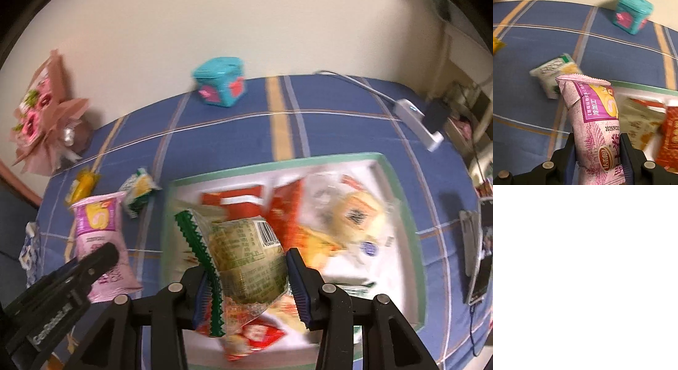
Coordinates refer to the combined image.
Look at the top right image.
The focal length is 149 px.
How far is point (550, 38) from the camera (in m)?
0.293
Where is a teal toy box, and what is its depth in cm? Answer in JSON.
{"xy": [632, 13], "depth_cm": 29.9}
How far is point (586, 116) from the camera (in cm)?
10.5
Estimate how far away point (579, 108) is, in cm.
10.7
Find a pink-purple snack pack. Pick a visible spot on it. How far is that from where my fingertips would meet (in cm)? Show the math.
Where the fingertips would meet: pixel (596, 138), depth: about 13.1 cm
Pink-purple snack pack: pixel (595, 127), depth: about 10.4 cm
Ahead = object depth - fingertip depth = 10.4 - 13.1 = -2.7 cm
Right of the fingertips: about -0.1 cm
Down from the fingertips: about -1.5 cm
Total distance = sqrt(ahead^2 + right^2 + down^2) = sqrt((-2.7)^2 + (-0.1)^2 + (-1.5)^2) = 3.1 cm
